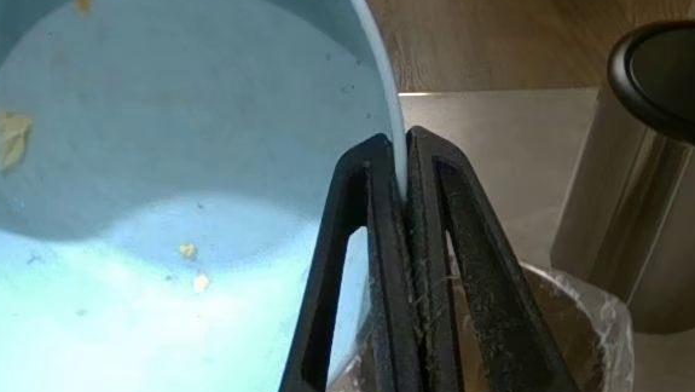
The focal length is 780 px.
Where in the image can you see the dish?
(70, 115)

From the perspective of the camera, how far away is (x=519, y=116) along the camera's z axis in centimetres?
124.1

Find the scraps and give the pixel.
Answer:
(5, 138)

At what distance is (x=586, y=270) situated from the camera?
3.067 ft

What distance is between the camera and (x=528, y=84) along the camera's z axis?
1312 millimetres

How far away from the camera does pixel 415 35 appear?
141.4cm

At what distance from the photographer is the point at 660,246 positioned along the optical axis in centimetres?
84.9

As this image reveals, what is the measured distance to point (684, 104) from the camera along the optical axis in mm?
778

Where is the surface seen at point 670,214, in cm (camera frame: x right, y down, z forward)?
(33.5, 1.9, 81.1)

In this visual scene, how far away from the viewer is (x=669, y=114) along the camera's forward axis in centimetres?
76.2

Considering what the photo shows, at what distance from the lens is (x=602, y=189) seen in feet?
2.812
